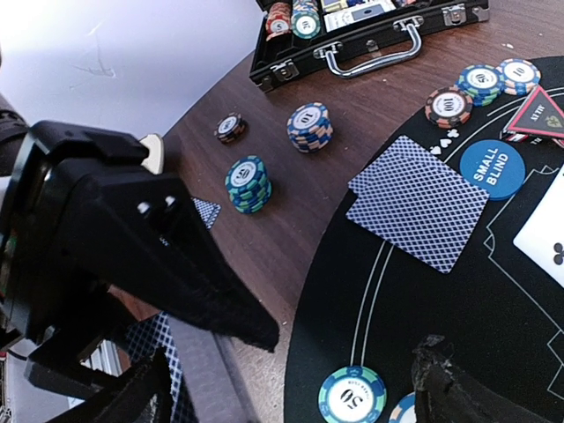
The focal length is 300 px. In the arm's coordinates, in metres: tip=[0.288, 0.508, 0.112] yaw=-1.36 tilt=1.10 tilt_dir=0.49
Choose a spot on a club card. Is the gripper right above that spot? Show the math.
Club card: at (539, 238)
Where the gripper would land: (290, 368)
Error right in the image ≈ 0.127 m
Error up in the image ≈ 0.054 m
Image right, in the arm's axes = (cos(yaw), sin(yaw)) = (cos(-1.36), sin(-1.36)) = (0.209, -0.978)
Image up, in the arm's axes = (-sin(yaw), cos(yaw)) = (0.978, 0.209)
Move = error right · image right + error up · image up = 0.127 · (0.209, -0.978) + 0.054 · (0.978, 0.209) = (0.079, -0.113) m
Goal = tip + move = (0.288, 0.508) + (0.079, -0.113) = (0.367, 0.395) m
Distance to move = √(0.079² + (-0.113)²) = 0.138 m
Lined up (within 0.02 m)? 0.138 ≥ 0.02, so no
